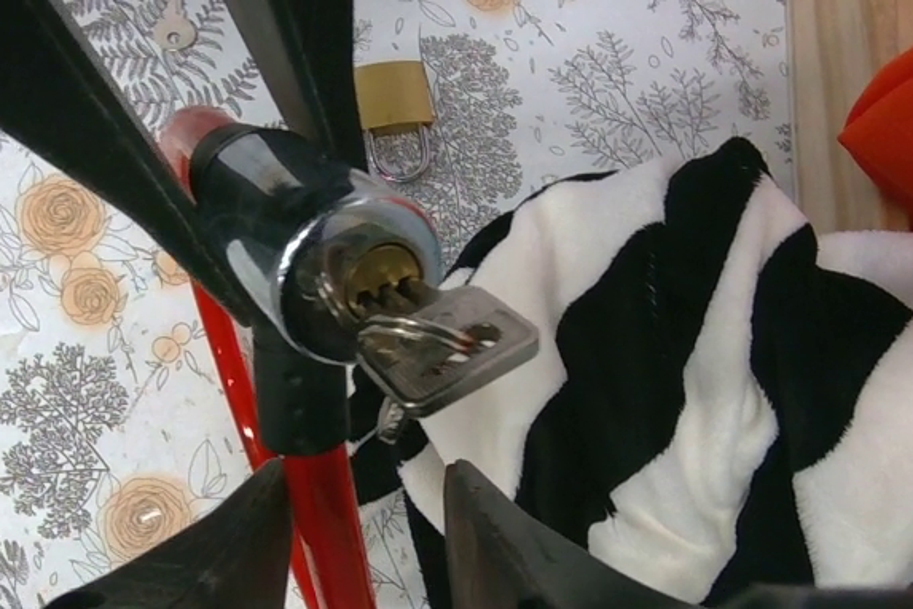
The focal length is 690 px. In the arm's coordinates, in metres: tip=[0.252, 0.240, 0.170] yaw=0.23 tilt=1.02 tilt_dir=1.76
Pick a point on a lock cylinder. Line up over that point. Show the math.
Lock cylinder: at (325, 239)
Spot straight below the gripper: (369, 475)
Offset right in the picture ≈ -0.010 m
Offset up in the picture ≈ 0.028 m
Picture right, in the arm's axes = (cos(yaw), sin(yaw)) = (cos(0.23), sin(0.23)) = (0.974, 0.228)
Picture up, in the arm's axes = (-sin(yaw), cos(yaw)) = (-0.228, 0.974)
Move = offset right × picture right + offset up × picture up = -0.010 × (0.974, 0.228) + 0.028 × (-0.228, 0.974) = (-0.016, 0.025) m
Target = tip + move = (0.252, 0.240) + (-0.016, 0.025) = (0.236, 0.265) m
Length of the move = √((-0.016)² + 0.025²) = 0.030 m
Lined up before moving (within 0.02 m)? 0.030 ≥ 0.02, so no
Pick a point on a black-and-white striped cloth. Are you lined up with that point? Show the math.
Black-and-white striped cloth: at (762, 423)
Spot straight below the gripper: (369, 475)
Offset right in the picture ≈ 0.141 m
Offset up in the picture ≈ 0.019 m
Picture right, in the arm's axes = (cos(yaw), sin(yaw)) = (cos(0.23), sin(0.23)) = (0.974, 0.228)
Picture up, in the arm's axes = (-sin(yaw), cos(yaw)) = (-0.228, 0.974)
Move = offset right × picture right + offset up × picture up = 0.141 × (0.974, 0.228) + 0.019 × (-0.228, 0.974) = (0.133, 0.051) m
Target = tip + move = (0.252, 0.240) + (0.133, 0.051) = (0.385, 0.291) m
Length of the move = √(0.133² + 0.051²) = 0.142 m
Lined up (within 0.02 m)? 0.142 ≥ 0.02, so no
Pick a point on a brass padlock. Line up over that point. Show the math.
Brass padlock: at (392, 91)
Spot straight below the gripper: (369, 475)
Offset right in the picture ≈ 0.019 m
Offset up in the picture ≈ 0.182 m
Picture right, in the arm's axes = (cos(yaw), sin(yaw)) = (cos(0.23), sin(0.23)) = (0.974, 0.228)
Picture up, in the arm's axes = (-sin(yaw), cos(yaw)) = (-0.228, 0.974)
Move = offset right × picture right + offset up × picture up = 0.019 × (0.974, 0.228) + 0.182 × (-0.228, 0.974) = (-0.023, 0.182) m
Target = tip + move = (0.252, 0.240) + (-0.023, 0.182) = (0.229, 0.422) m
Length of the move = √((-0.023)² + 0.182²) = 0.183 m
Lined up before moving (within 0.02 m)? 0.183 ≥ 0.02, so no
